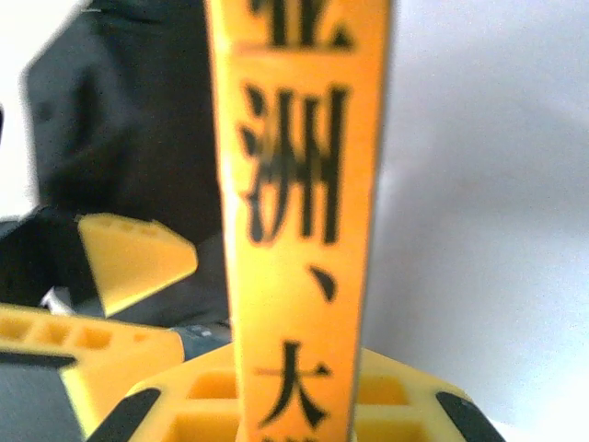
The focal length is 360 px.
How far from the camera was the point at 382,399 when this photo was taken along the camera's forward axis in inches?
2.81

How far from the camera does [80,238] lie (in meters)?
0.191

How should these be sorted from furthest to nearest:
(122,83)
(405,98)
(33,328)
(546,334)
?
(122,83) → (405,98) → (546,334) → (33,328)

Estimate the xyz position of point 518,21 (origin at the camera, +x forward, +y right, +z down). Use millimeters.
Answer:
(158, 101, -88)

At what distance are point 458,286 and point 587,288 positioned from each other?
5.1 centimetres

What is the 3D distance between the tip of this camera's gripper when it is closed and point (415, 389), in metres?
0.036

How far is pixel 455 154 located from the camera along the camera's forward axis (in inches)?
7.06

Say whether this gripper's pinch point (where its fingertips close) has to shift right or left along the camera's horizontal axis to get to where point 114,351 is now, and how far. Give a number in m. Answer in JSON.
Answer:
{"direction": "left", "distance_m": 0.057}

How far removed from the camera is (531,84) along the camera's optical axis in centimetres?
15.5

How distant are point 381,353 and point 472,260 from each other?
0.258 ft

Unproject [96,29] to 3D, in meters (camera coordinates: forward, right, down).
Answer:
(0.334, -0.183, -0.177)

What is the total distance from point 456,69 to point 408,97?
0.027 metres

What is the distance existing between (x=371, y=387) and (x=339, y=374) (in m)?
0.032

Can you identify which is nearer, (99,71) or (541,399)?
(541,399)

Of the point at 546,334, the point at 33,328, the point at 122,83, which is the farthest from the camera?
the point at 122,83

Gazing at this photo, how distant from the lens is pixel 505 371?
16.5 centimetres

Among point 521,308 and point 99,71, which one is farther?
point 99,71

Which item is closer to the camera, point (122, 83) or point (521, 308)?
point (521, 308)

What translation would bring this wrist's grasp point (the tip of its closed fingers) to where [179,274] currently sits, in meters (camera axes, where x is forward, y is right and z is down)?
(0.112, -0.066, -0.003)

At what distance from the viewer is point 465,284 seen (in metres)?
0.177

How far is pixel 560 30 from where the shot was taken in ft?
0.483

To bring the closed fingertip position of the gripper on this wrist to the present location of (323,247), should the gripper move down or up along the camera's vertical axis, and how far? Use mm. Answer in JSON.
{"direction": "up", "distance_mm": 31}

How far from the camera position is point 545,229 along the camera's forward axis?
0.153m

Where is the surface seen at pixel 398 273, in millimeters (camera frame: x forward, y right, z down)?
(203, 61, 31)

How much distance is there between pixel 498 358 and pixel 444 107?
0.125m

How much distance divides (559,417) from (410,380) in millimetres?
134

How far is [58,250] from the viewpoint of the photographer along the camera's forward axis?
192 mm
